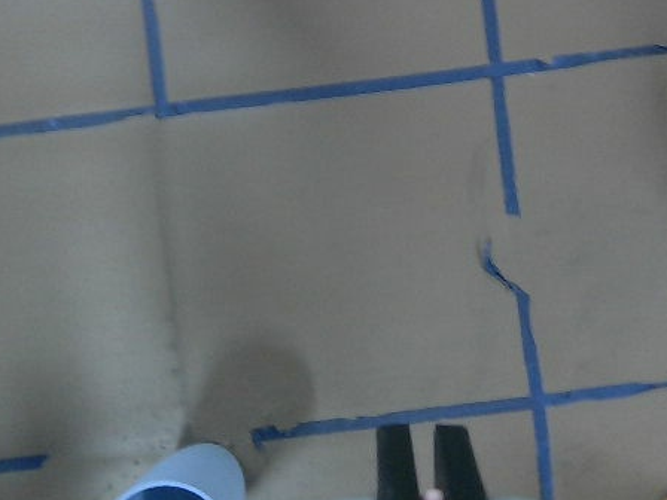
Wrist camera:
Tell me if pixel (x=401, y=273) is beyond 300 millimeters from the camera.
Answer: Yep.
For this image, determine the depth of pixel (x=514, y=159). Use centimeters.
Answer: That's 48.2 centimeters.
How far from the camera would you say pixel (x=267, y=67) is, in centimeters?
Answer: 48.9 centimeters from the camera.
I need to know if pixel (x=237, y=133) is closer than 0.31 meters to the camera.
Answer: Nope.
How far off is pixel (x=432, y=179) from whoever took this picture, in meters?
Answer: It's about 0.487 meters away.
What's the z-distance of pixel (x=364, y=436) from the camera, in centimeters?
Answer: It's roughly 50.3 centimeters from the lens.
